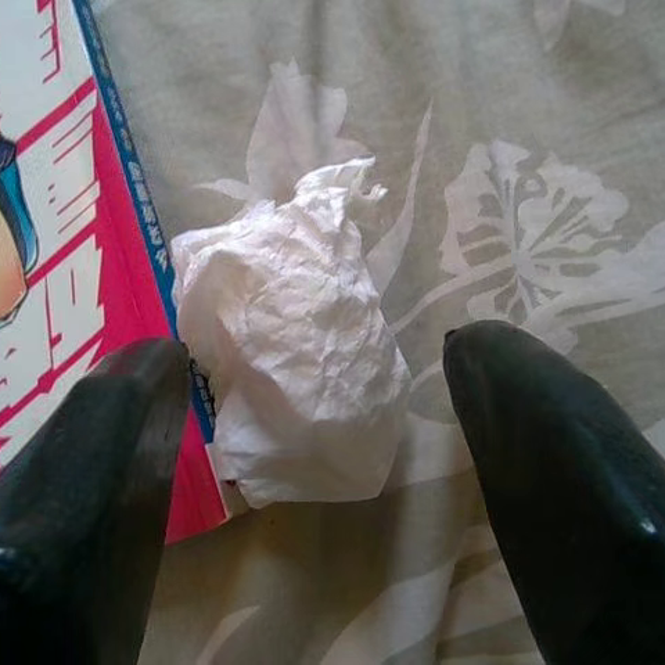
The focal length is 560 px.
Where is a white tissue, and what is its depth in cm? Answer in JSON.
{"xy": [283, 324], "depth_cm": 9.3}
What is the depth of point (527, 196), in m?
0.138
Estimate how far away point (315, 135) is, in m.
0.144
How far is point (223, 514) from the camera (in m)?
0.116
